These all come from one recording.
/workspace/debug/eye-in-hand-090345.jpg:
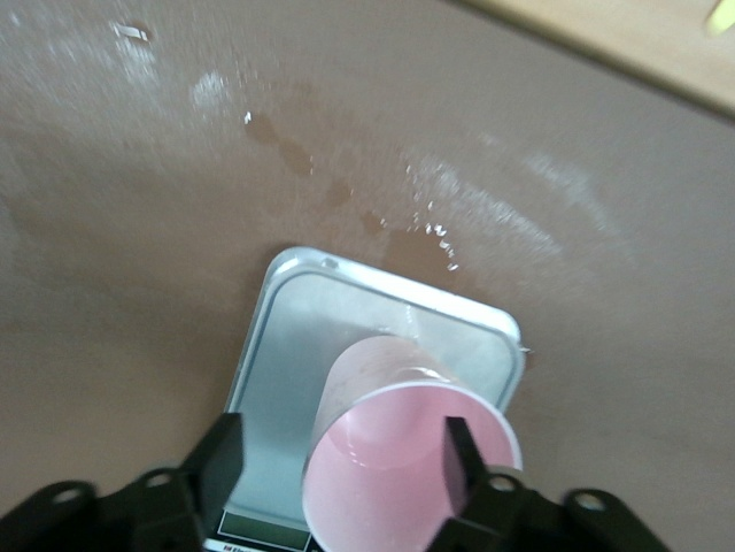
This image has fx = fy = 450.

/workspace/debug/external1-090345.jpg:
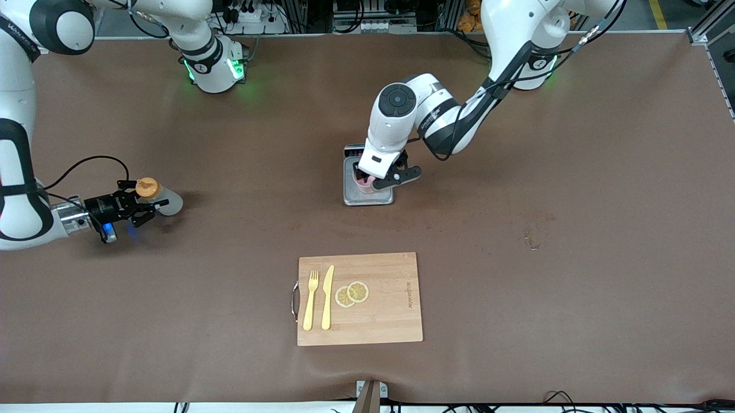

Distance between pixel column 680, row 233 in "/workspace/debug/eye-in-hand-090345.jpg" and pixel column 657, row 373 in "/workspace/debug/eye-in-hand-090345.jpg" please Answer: They're about 9.1 centimeters apart.
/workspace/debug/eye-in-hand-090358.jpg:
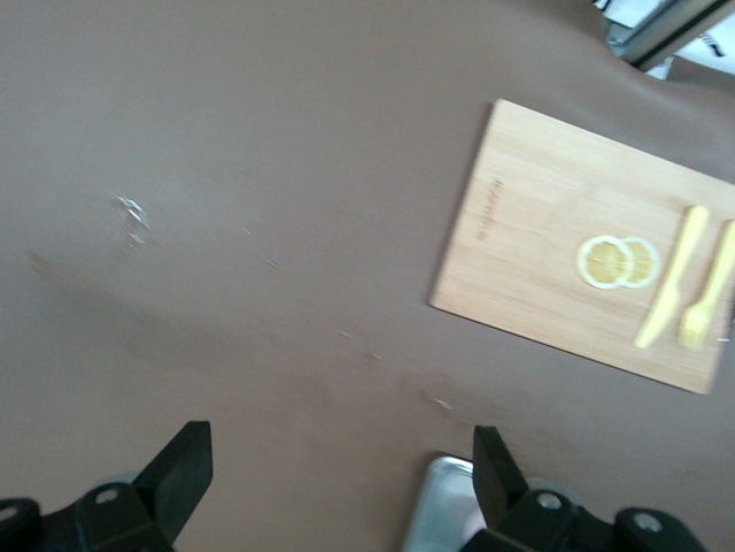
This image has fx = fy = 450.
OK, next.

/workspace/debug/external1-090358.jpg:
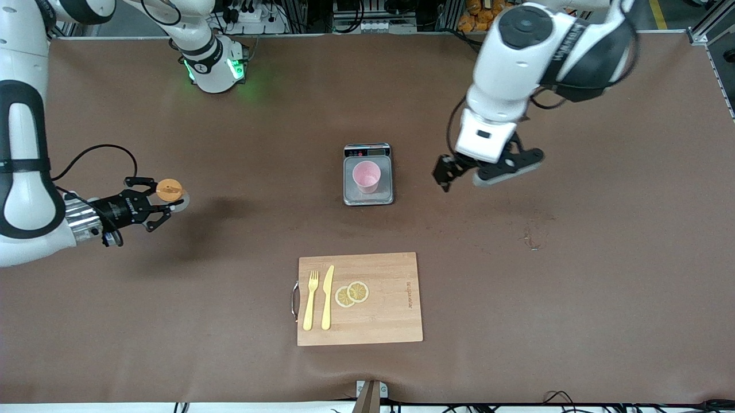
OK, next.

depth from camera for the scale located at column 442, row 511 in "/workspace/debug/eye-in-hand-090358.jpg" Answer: 45.3 centimeters or so.
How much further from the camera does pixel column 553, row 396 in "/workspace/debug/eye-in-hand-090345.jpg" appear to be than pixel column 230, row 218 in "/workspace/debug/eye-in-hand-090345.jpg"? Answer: Close to 4.2 centimeters.
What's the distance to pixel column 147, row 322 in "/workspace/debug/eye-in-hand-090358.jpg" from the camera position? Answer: Looks like 47.3 centimeters.
